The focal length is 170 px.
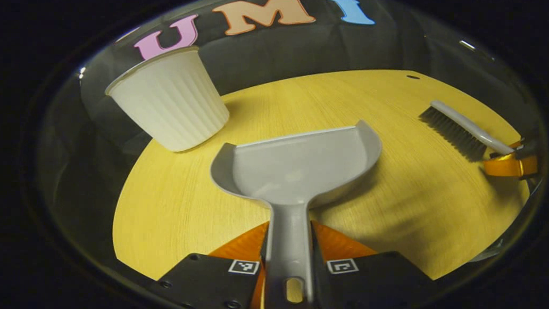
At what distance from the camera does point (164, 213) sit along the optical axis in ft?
0.662

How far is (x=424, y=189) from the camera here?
0.410 feet

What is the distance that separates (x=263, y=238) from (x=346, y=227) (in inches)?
3.03

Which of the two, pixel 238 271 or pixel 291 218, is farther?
pixel 291 218

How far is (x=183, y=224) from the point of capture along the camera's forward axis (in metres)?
0.180

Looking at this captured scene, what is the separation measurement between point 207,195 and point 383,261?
0.209m

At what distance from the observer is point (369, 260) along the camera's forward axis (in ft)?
0.200

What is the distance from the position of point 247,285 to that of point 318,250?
0.052 metres

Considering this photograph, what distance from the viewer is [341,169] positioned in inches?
7.07

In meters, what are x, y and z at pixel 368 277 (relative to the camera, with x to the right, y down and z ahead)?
(0.041, 0.063, 0.048)

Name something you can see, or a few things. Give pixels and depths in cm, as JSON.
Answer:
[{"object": "garbage bin", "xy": [169, 103], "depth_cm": 23.3}, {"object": "dustpan", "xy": [297, 166], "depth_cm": 20.2}, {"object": "worktop", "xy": [414, 203], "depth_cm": 11.9}]

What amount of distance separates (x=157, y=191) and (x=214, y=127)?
17.7 centimetres

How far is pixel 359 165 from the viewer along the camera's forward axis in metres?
0.174

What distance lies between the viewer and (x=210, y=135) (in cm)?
32.3

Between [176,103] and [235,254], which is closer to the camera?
[235,254]

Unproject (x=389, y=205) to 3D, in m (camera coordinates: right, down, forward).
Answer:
(0.110, 0.055, 0.129)

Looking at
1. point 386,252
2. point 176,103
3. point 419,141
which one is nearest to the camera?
point 386,252

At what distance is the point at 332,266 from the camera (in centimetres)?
6.3
